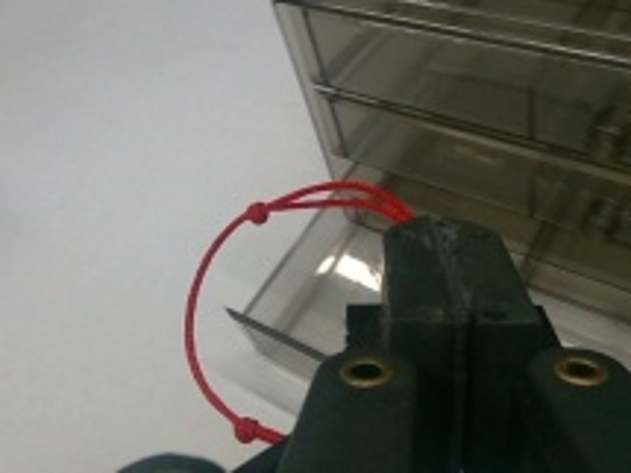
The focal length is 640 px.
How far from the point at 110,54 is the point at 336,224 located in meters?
0.224

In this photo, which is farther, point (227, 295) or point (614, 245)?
point (227, 295)

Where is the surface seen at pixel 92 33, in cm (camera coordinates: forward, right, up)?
(43.6, -14.5, 13.4)

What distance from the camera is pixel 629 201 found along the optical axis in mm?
166

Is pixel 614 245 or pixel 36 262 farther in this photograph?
pixel 36 262

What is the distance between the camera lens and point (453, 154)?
7.76 inches

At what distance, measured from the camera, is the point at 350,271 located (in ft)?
0.823

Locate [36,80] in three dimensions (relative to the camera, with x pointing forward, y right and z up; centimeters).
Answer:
(41.3, -17.1, 9.7)

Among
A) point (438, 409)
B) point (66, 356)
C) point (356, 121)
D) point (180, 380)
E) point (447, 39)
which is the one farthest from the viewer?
point (66, 356)

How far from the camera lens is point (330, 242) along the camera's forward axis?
26.4cm

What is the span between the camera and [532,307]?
0.079 metres

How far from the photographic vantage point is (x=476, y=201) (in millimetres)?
207

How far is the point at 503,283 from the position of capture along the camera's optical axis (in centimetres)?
8.5

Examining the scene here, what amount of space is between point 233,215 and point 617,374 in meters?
0.234

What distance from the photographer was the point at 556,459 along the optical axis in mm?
62

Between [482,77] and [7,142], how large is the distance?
300mm

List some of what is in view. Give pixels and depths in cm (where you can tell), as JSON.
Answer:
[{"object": "bottom drawer", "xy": [327, 286], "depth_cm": 24.9}, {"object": "red cord", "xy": [201, 309]}]

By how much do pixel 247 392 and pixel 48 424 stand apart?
0.250 ft
